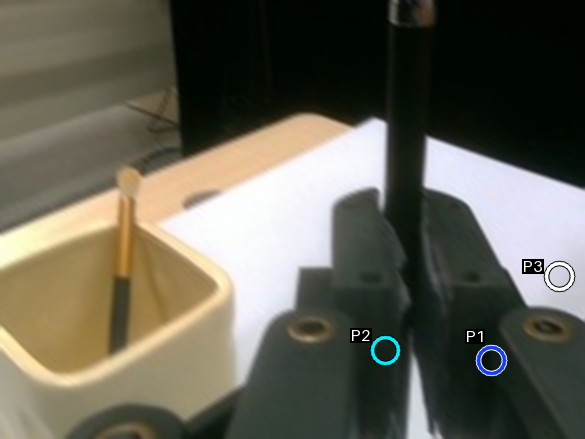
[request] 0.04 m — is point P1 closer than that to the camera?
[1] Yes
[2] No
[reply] 2
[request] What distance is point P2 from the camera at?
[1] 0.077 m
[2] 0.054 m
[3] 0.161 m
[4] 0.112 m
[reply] 1
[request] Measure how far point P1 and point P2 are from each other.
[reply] 0.014 m
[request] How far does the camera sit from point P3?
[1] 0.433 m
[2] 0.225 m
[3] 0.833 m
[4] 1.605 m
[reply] 1
